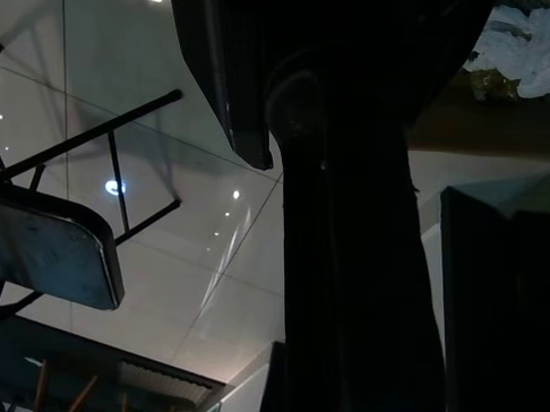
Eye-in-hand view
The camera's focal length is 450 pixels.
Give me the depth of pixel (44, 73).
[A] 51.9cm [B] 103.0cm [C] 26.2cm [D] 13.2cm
B
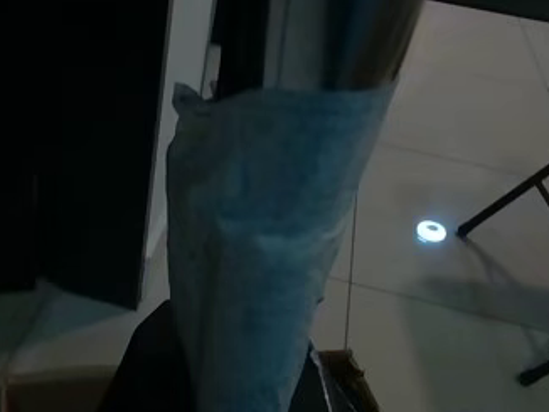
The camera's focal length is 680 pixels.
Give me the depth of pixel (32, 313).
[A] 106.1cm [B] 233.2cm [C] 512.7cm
A
